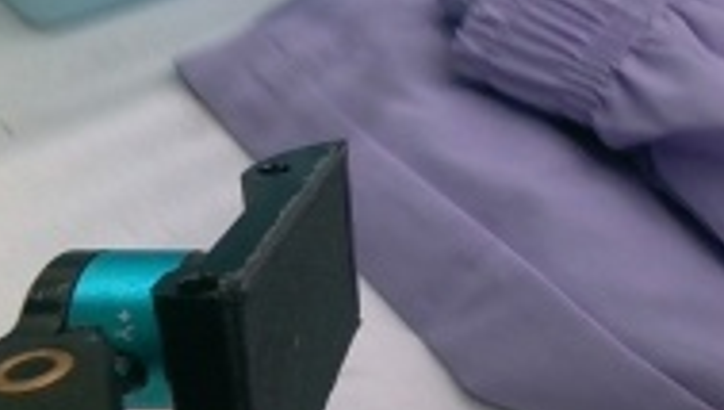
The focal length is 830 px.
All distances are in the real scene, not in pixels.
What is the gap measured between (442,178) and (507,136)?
0.061 feet

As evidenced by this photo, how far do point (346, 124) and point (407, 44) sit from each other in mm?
29

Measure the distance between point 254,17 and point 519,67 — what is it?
70 millimetres

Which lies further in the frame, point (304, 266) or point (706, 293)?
point (706, 293)

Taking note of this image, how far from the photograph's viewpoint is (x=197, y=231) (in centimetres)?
16.4

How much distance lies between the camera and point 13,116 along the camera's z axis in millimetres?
178

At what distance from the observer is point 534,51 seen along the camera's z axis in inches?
6.80

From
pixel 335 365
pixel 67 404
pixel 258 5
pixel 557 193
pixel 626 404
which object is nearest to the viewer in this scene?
pixel 67 404

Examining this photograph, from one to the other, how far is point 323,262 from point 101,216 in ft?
0.276

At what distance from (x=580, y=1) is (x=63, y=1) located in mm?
112

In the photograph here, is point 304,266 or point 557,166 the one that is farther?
point 557,166

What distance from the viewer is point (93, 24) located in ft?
0.657

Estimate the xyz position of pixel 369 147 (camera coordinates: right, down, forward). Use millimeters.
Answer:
(2, -12, 173)

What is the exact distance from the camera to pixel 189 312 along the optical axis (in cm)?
7.1

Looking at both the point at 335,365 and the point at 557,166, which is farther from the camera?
the point at 557,166

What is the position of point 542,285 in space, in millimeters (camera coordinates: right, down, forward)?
(33, 15, 148)

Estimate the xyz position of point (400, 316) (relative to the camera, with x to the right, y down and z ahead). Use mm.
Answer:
(8, 20, 155)

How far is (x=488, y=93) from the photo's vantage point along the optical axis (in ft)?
0.600

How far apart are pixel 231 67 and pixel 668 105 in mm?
95

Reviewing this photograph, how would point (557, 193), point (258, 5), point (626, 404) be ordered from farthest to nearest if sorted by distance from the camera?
1. point (258, 5)
2. point (557, 193)
3. point (626, 404)

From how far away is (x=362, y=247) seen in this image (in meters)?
0.164

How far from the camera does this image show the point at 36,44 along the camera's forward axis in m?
0.193

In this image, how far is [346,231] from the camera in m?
0.100
